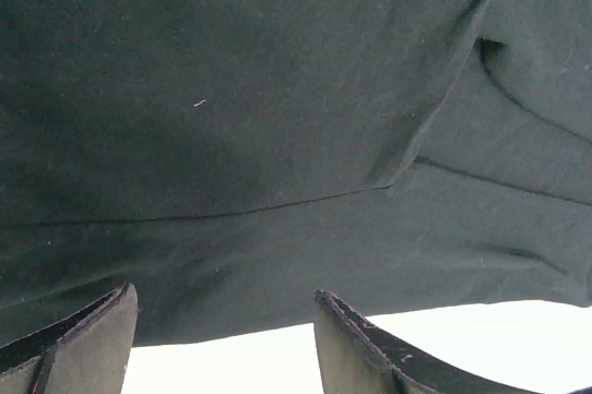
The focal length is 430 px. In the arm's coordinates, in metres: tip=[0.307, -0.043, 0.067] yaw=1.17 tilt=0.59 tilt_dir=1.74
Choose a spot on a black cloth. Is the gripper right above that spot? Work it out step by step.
Black cloth: at (236, 148)
Going straight down, the gripper lands at: (167, 227)
Offset right in the image ≈ 0.034 m
Offset up in the image ≈ 0.032 m
Image right, in the arm's axes = (cos(yaw), sin(yaw)) = (cos(1.17), sin(1.17)) = (0.390, 0.921)
Image up, in the arm's axes = (-sin(yaw), cos(yaw)) = (-0.921, 0.390)
Move = offset right × image right + offset up × image up = 0.034 × (0.390, 0.921) + 0.032 × (-0.921, 0.390) = (-0.016, 0.044) m
New position = tip + move = (0.307, -0.043) + (-0.016, 0.044) = (0.291, 0.001) m
Distance to move = √((-0.016)² + 0.044²) = 0.047 m
Lined up (within 0.02 m)? 0.047 ≥ 0.02, so no
